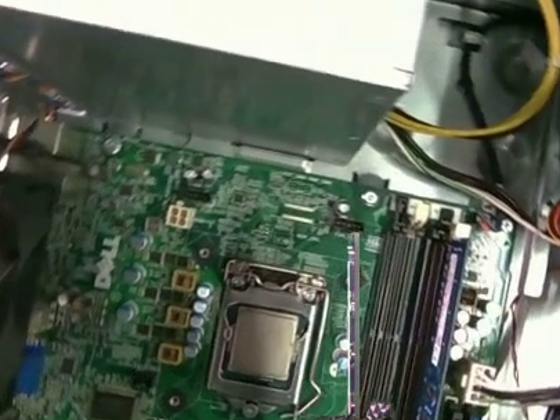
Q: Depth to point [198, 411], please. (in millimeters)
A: 275
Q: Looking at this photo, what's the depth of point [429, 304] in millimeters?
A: 266
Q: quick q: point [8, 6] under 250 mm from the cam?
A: Yes.
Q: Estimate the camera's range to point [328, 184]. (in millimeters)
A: 280
